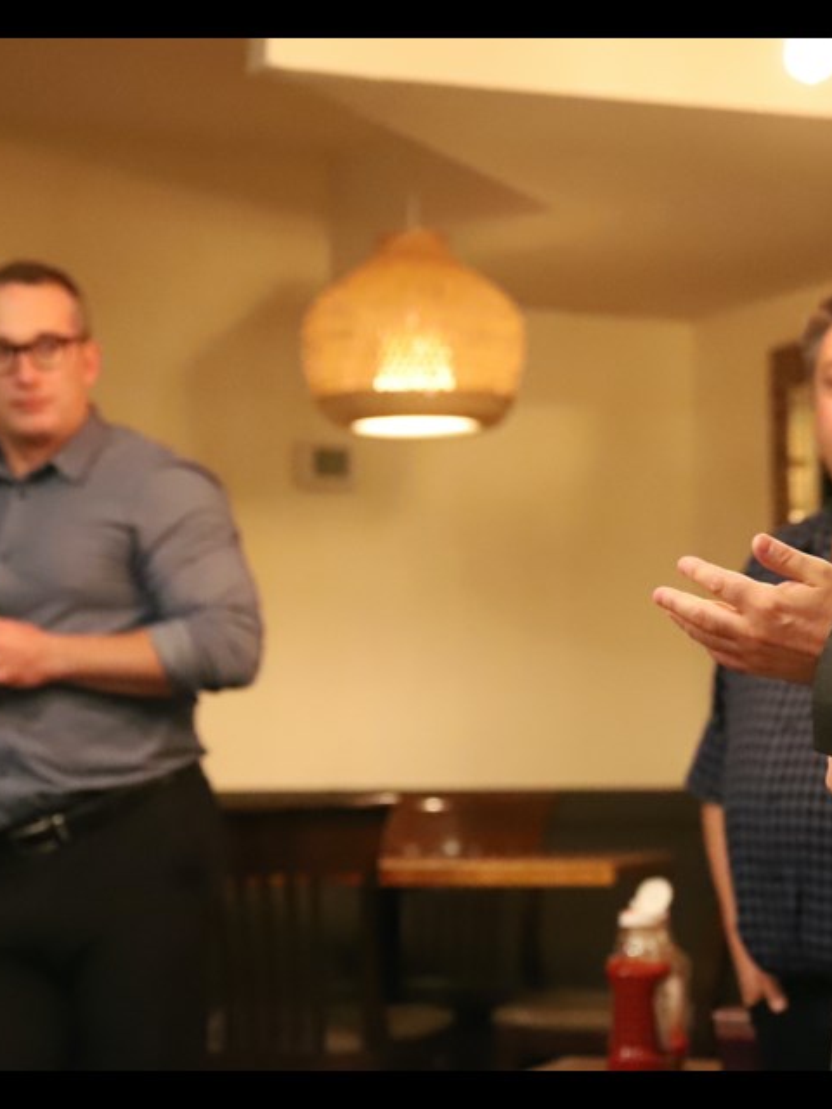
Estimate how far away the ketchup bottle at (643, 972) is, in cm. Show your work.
Endpoints: (648, 878), (648, 1069)
Physical span ~ 32.4 cm
Span in the image = 1069 - 878 = 191 px
Focal length ~ 2020 px
Depth = focal length * physical span / span in the image = 2020 * 32.4 / 191 = 342.7 cm
